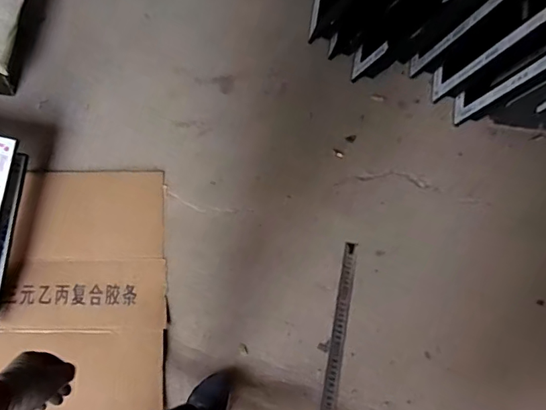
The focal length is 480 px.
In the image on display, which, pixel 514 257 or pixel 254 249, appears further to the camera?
pixel 514 257

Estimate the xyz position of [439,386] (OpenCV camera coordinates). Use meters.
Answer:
(0.488, 0.553, 1.514)

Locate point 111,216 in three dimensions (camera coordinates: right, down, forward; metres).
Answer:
(-0.523, 0.036, 1.492)

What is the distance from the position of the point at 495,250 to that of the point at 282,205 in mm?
694

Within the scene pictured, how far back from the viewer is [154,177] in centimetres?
156.8

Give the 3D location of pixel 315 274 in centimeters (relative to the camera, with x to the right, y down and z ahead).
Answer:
(12.3, 22.0, 153.1)

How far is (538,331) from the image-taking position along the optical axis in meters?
1.633

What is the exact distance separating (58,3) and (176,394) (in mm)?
1417

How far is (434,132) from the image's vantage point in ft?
5.846

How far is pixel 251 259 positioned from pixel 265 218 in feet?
0.461

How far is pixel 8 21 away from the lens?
56.72 inches

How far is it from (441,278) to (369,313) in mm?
285

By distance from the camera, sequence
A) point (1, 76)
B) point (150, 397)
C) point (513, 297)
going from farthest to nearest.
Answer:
point (513, 297) → point (1, 76) → point (150, 397)

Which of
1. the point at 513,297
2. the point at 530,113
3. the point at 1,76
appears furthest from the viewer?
the point at 530,113

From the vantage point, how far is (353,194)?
1644 millimetres

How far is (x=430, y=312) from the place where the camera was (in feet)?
5.121

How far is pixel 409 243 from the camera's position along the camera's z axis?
1.655m

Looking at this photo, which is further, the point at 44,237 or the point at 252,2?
the point at 252,2

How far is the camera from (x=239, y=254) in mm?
1525

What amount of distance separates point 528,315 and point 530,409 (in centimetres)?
29.3

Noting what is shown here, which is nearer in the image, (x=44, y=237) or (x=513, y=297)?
(x=44, y=237)

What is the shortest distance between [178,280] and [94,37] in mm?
924

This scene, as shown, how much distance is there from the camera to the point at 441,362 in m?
1.533
